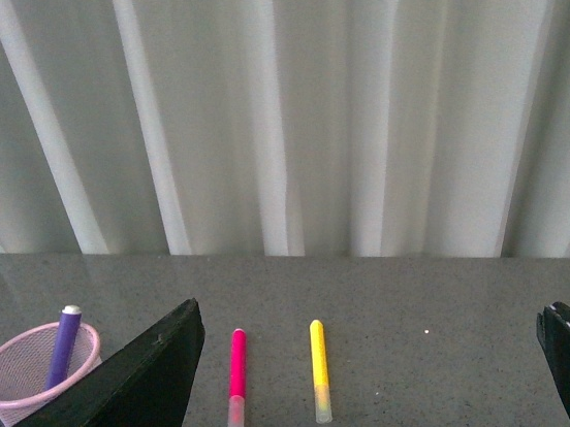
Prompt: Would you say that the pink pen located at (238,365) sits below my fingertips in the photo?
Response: yes

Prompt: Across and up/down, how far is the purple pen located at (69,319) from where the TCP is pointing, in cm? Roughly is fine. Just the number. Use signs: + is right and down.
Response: (-24, 19)

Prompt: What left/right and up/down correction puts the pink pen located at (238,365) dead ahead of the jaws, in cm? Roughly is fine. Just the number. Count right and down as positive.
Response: (-11, 29)

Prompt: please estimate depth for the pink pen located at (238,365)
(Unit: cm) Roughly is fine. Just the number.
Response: 44

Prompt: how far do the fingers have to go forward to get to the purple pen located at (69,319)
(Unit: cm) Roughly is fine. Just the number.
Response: 19

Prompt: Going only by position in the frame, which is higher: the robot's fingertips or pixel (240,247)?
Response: pixel (240,247)

